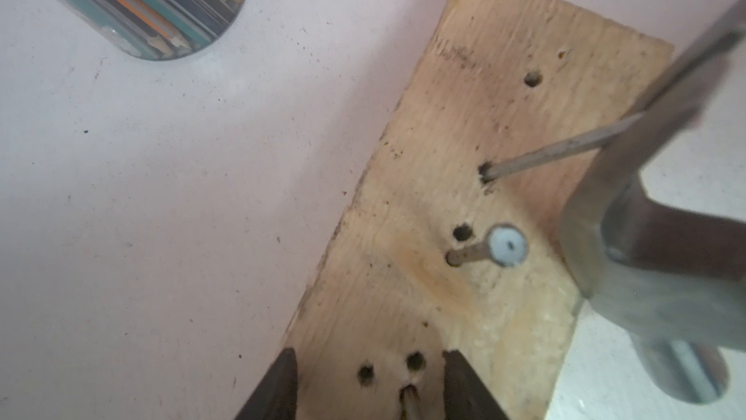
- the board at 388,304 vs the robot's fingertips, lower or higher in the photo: higher
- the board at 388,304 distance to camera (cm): 10.4
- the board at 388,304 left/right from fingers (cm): right 0.7
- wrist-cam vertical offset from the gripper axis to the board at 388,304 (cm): up 1.0
